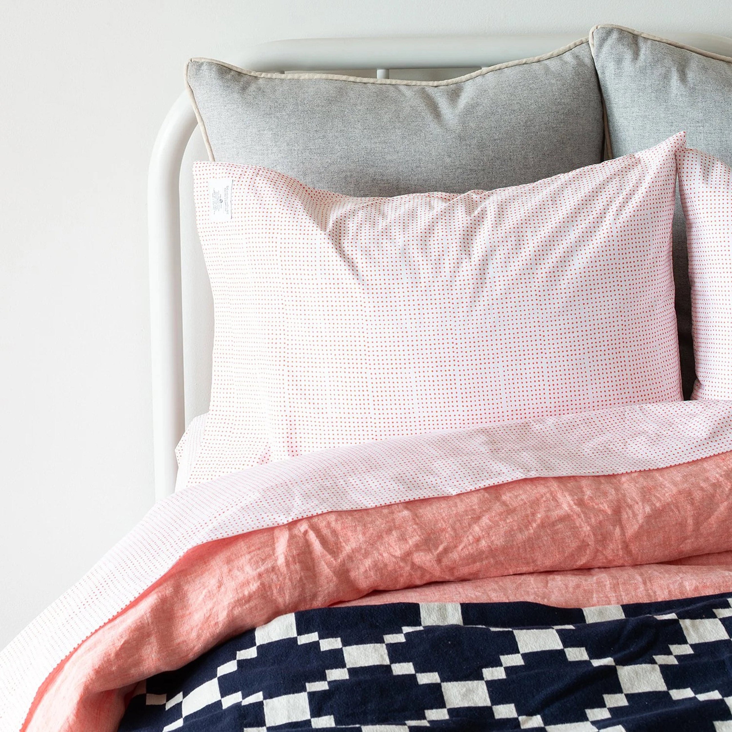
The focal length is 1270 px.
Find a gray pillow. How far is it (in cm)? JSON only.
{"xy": [405, 124], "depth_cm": 203.0}
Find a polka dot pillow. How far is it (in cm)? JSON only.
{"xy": [430, 305], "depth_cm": 178.8}
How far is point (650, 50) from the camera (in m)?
2.07
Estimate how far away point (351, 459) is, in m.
1.66
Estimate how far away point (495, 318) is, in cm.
178.9
